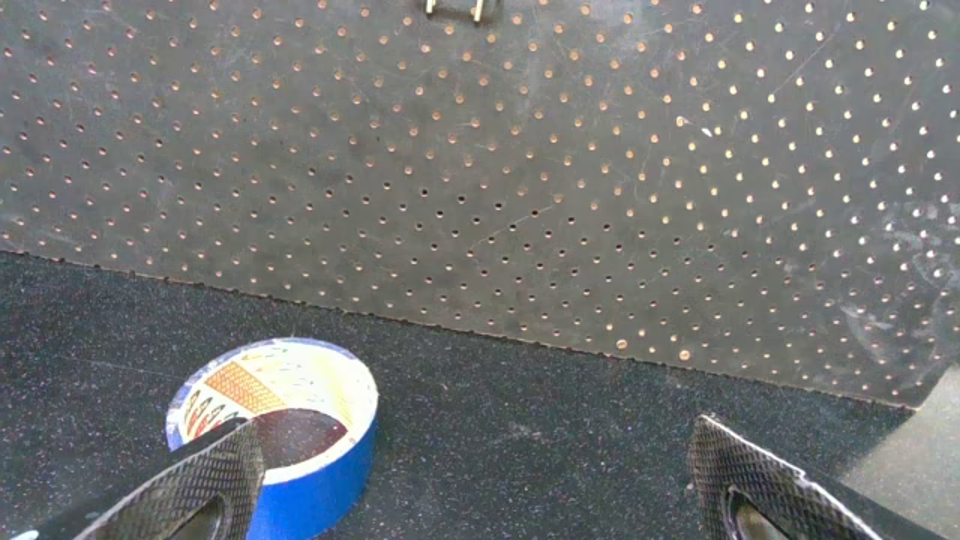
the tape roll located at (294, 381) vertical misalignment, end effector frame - 98 millimeters down.
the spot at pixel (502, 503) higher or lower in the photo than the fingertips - Lower.
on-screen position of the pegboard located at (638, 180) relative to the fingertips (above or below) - Above.
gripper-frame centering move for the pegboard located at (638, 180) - 102 millimeters to the right / 26 millimeters down.
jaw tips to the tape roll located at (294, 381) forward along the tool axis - 125 millimeters.
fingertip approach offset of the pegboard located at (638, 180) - 247 millimeters.
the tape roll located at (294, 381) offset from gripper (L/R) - 99 millimeters to the left.
